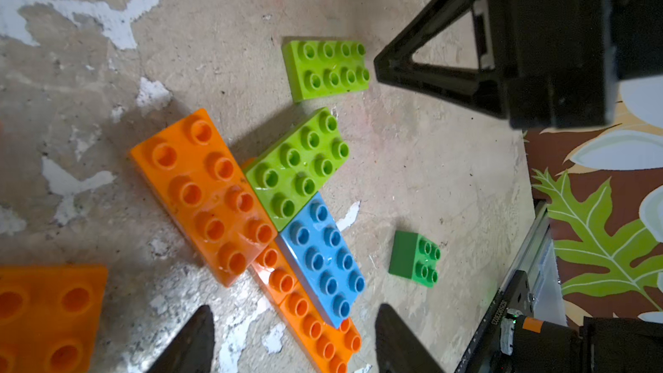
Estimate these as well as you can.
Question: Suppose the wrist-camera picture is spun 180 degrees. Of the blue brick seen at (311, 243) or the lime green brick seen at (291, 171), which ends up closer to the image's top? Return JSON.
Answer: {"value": "the blue brick"}

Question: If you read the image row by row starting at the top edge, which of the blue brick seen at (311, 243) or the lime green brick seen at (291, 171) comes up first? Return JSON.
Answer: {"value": "the lime green brick"}

